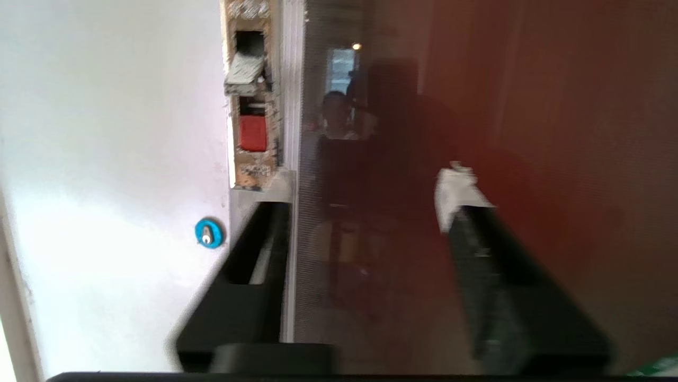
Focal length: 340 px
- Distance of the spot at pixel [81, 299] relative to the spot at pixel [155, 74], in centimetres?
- approx. 47.1 centimetres
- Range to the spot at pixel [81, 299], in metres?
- approx. 0.654 metres
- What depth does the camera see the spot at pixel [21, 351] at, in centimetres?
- approx. 73.9 centimetres
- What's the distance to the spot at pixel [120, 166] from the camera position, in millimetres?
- approx. 556 millimetres
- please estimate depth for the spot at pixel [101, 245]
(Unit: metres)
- approx. 0.609 metres
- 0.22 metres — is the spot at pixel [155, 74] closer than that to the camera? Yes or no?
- no
